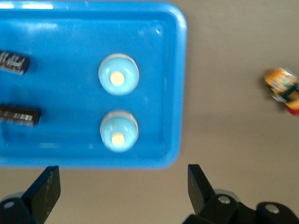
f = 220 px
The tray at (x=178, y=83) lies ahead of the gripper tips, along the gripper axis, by 18.0 centimeters.
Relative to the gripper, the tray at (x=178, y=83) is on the right.
